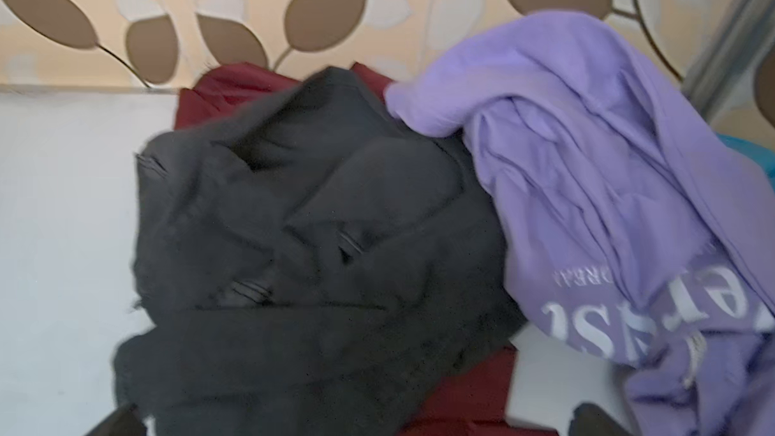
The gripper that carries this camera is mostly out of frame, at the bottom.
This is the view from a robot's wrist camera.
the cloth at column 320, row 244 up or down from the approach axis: down
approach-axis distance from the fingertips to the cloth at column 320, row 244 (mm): 200
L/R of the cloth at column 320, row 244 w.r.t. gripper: left
